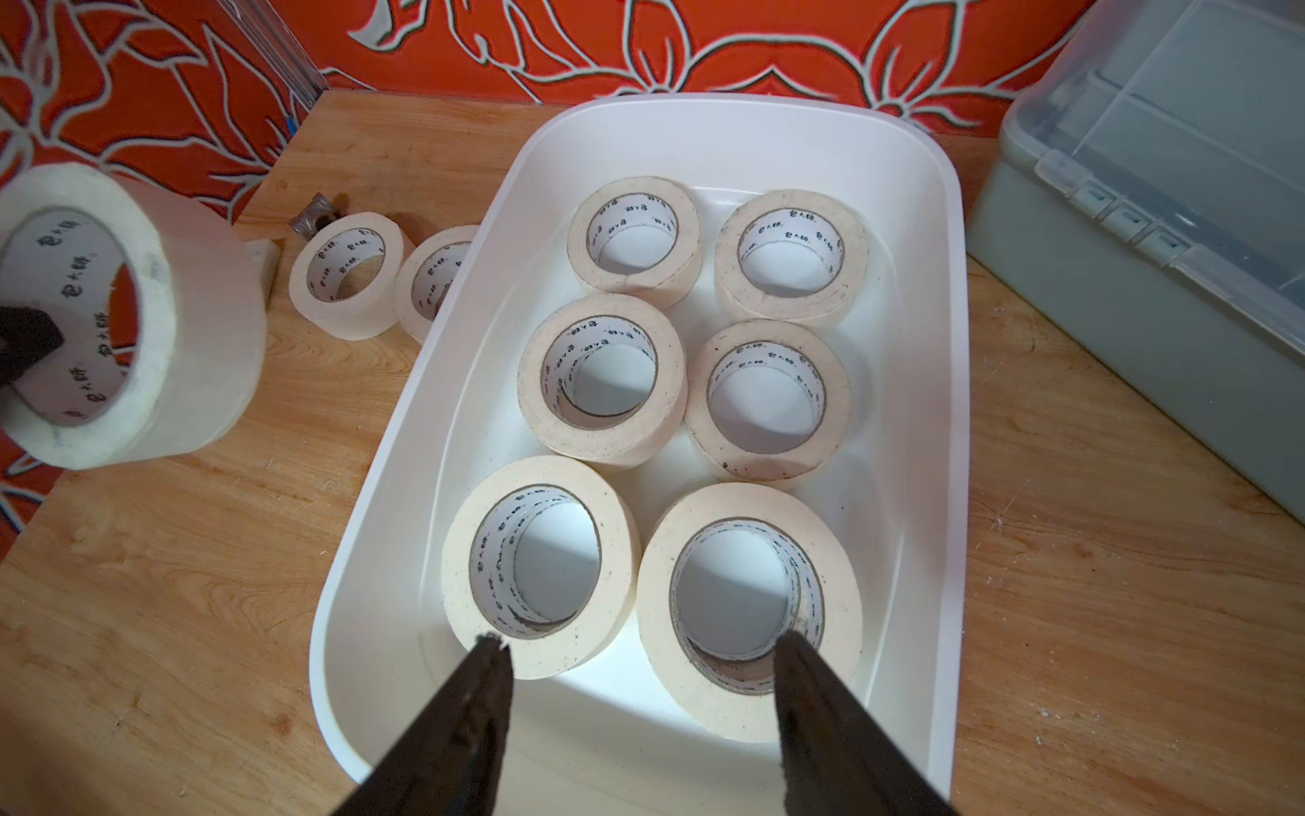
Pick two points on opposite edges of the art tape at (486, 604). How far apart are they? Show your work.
True size ≈ 12.2 cm
Edges: (455, 515), (627, 615)
Apparent size = √((627 - 455)² + (615 - 515)²) = 199 px
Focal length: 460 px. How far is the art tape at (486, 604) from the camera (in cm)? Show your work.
Depth = focal length × true size / apparent size = 460 × 12.2 / 199 = 28.2 cm
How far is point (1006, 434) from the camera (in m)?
0.327
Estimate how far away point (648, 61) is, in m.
0.486
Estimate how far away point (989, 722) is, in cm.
27.0
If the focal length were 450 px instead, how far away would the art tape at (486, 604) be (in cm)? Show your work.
Depth = focal length × true size / apparent size = 450 × 12.2 / 199 = 27.6 cm
